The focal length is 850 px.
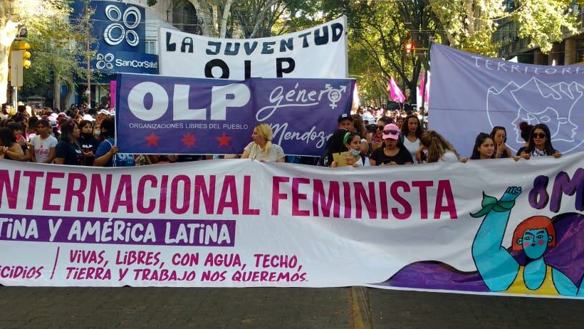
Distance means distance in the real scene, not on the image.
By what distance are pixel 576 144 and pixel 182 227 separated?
4.93 metres

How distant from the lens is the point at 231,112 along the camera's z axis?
402 inches

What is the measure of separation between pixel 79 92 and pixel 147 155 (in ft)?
175

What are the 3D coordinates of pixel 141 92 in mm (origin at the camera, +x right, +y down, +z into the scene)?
(-1744, -832, 9945)

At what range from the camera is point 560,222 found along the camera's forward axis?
24.1 ft

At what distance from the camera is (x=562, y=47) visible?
196 feet

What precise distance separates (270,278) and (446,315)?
1.66 m

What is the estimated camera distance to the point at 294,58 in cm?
1127

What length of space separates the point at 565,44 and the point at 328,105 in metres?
50.3

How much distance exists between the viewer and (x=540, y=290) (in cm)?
718

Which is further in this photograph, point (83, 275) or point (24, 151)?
point (24, 151)

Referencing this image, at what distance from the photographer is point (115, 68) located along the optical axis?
5876cm

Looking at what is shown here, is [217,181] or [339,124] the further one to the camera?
[339,124]

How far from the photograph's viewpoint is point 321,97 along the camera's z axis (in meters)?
10.4

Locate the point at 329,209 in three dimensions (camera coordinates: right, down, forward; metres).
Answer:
(0.35, 0.41, 7.81)

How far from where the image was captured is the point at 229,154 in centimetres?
1050

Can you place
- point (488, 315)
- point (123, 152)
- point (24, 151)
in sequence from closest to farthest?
point (488, 315)
point (123, 152)
point (24, 151)

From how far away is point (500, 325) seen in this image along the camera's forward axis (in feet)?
21.6

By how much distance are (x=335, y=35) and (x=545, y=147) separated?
333 centimetres

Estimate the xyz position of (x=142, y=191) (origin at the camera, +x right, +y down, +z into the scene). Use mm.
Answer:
(-1391, 248, 7981)

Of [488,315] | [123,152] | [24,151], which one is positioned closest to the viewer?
[488,315]

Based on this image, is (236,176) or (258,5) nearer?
(236,176)

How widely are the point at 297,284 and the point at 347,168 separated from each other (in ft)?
3.82
